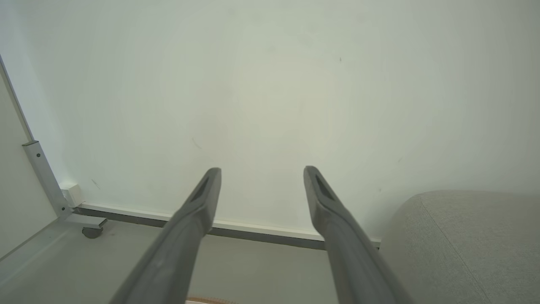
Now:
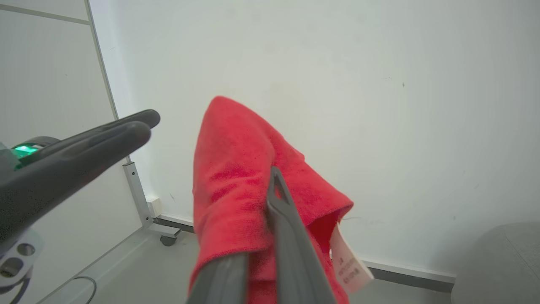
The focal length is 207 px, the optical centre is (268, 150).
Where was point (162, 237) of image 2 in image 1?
[84, 229]
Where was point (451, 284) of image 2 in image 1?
[377, 248]
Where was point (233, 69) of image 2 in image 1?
[160, 30]
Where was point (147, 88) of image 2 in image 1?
[51, 47]
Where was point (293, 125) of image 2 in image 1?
[232, 98]
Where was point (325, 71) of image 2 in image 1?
[265, 40]
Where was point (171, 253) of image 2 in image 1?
[97, 246]
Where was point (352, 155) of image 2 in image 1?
[292, 132]
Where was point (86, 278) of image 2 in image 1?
out of view
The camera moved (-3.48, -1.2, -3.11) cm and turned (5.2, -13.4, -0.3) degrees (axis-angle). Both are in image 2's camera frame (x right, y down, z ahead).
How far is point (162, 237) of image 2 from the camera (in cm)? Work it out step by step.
Same point in image 1: (84, 229)
Lens distortion: too large to triangulate
Depth by eye ≈ 81.5 cm
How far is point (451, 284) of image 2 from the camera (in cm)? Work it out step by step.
Same point in image 1: (377, 248)
Lens distortion: too large to triangulate
Depth by eye ≈ 53.7 cm
